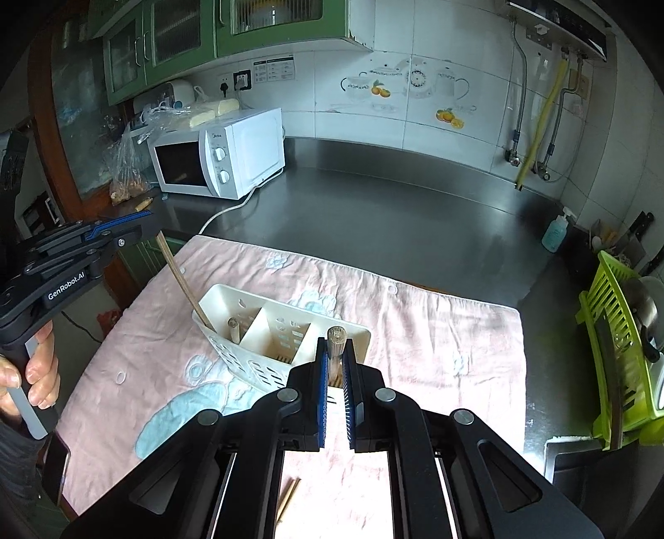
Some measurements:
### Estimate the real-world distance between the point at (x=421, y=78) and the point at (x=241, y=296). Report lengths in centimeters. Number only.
83.1

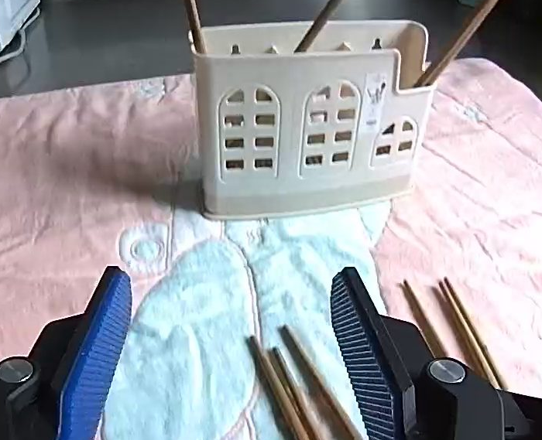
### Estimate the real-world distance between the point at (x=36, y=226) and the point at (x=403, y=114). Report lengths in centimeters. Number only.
31.7

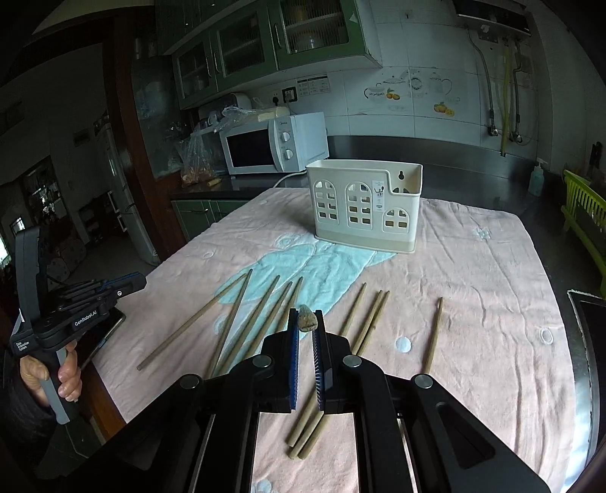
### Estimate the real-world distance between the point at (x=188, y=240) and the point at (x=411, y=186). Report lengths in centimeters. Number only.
135.0

